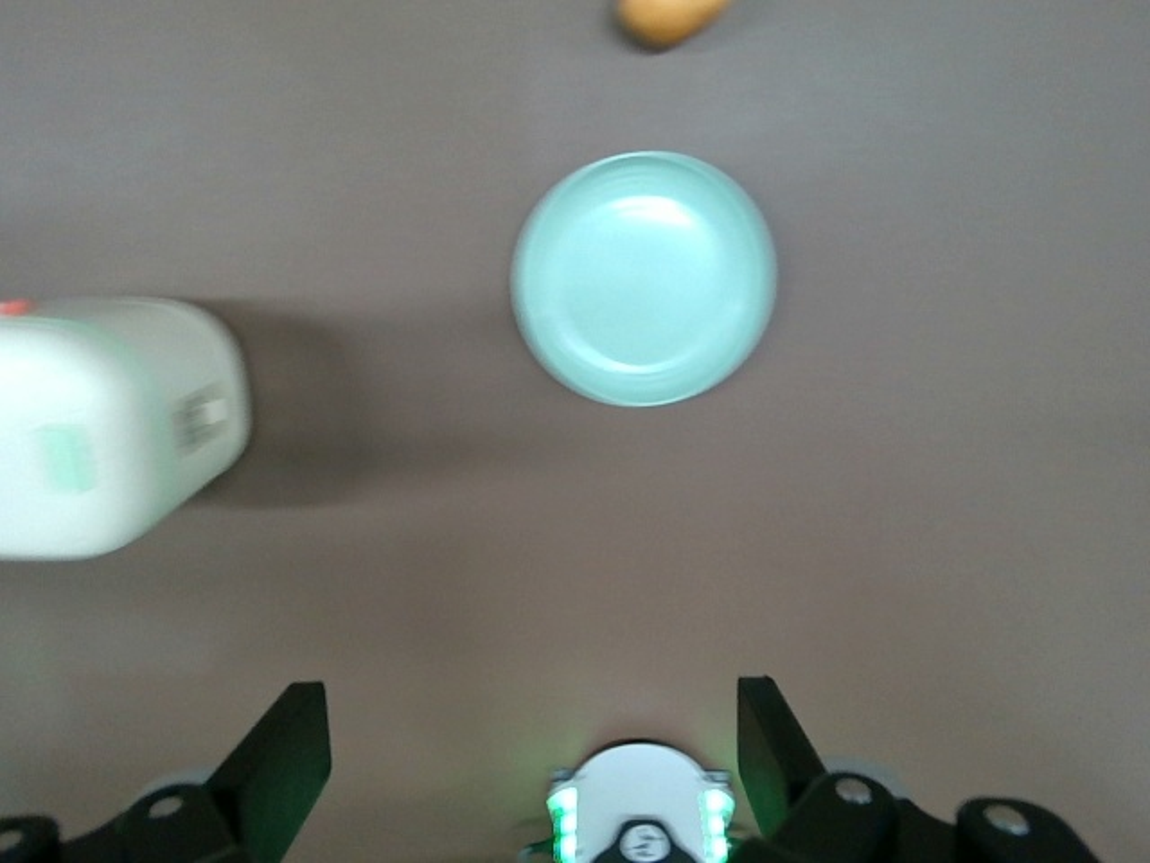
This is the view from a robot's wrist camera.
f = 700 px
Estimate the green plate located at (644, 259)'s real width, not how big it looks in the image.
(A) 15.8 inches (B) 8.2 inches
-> (B) 8.2 inches
